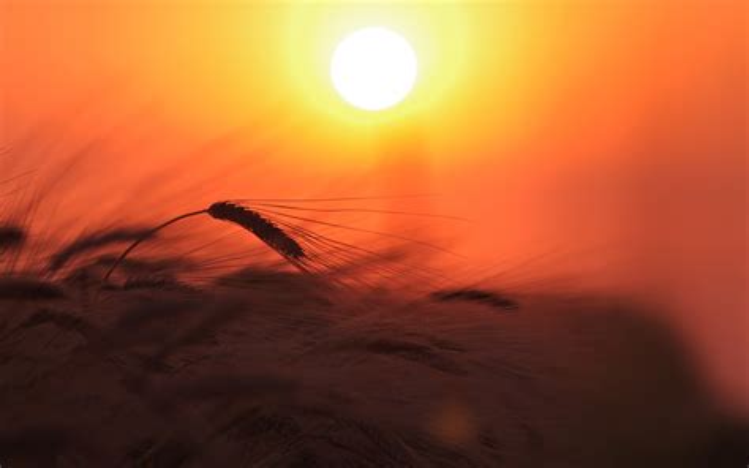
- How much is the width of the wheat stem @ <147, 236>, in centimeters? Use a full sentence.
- The real-world width of the wheat stem @ <147, 236> is close to 0.3 centimeters.
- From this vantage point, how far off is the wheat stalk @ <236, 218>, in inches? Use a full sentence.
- Relative to the camera, the wheat stalk @ <236, 218> sits at a depth of 33.1 inches.
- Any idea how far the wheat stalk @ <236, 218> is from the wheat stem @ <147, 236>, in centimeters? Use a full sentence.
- The direct distance between the wheat stalk @ <236, 218> and the wheat stem @ <147, 236> works out to 6.5 centimeters.
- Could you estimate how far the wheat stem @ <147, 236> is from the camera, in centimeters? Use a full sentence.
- The distance from the camera to the wheat stem @ <147, 236> is 83.3 centimeters.
